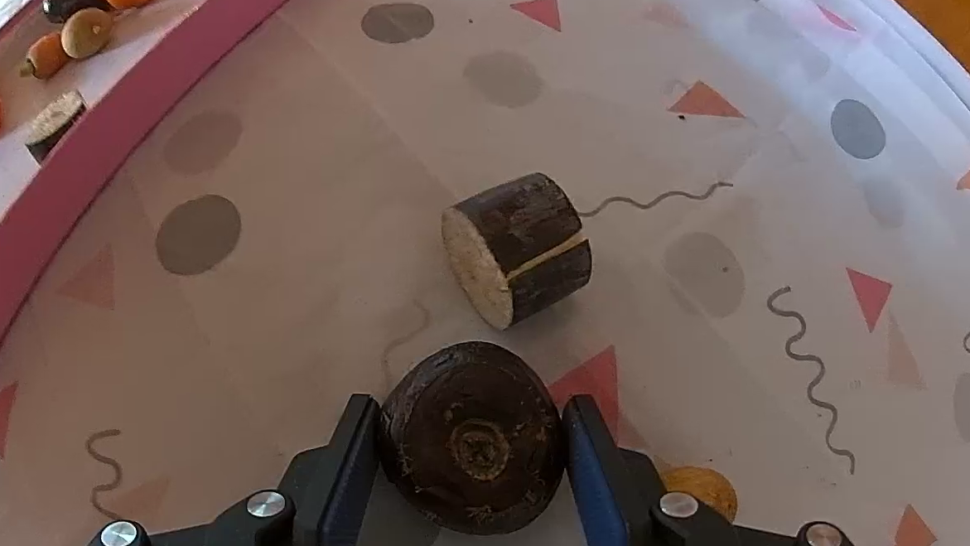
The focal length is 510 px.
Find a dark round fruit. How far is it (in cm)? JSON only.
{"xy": [470, 435], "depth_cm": 10.5}
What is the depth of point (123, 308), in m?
0.14
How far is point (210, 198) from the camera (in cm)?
15.6
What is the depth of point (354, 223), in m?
0.15
